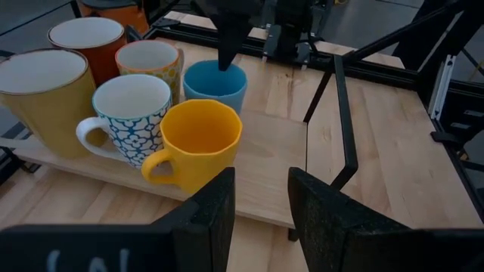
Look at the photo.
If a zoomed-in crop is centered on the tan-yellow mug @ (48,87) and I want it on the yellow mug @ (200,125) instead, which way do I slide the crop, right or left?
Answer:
Right
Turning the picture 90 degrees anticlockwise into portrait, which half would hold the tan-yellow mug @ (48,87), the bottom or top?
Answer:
Bottom
